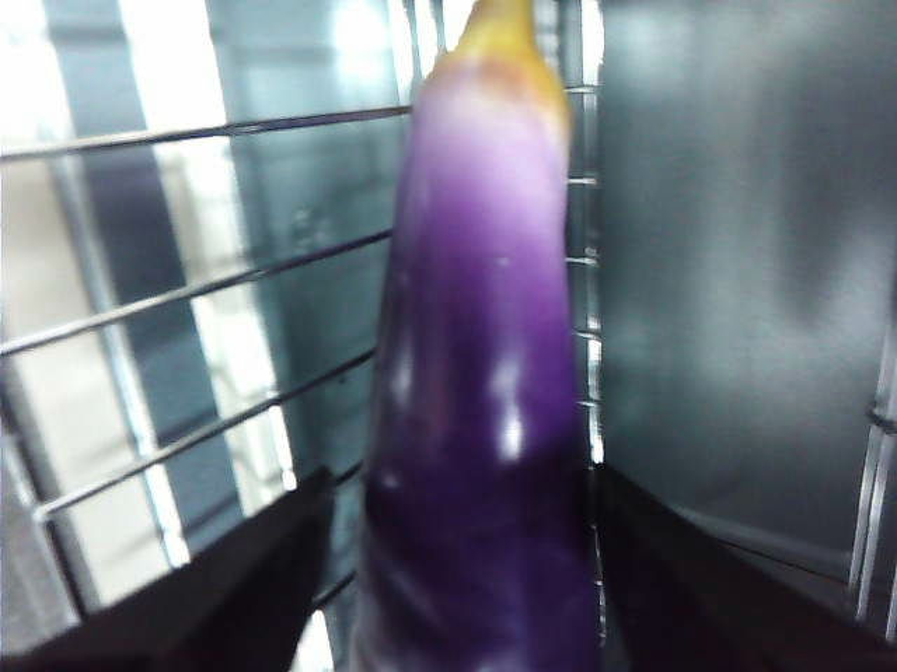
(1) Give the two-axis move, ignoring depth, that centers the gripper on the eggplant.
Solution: Correction is 0.2 centimetres to the right and 0.2 centimetres down.
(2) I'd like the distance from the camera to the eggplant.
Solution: Approximately 10.3 centimetres.
